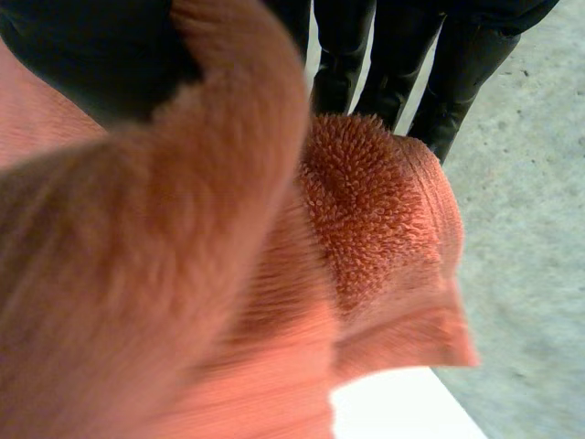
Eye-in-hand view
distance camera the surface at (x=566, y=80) 0.508 m.
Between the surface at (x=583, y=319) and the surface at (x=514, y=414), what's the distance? 0.184 m.
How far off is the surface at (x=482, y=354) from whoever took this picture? 0.579 m.
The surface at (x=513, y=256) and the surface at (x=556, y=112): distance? 0.218 m.
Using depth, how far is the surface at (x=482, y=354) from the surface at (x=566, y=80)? 0.432 m.
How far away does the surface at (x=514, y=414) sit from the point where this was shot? 0.559 m.
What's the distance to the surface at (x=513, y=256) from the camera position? 0.552 m.
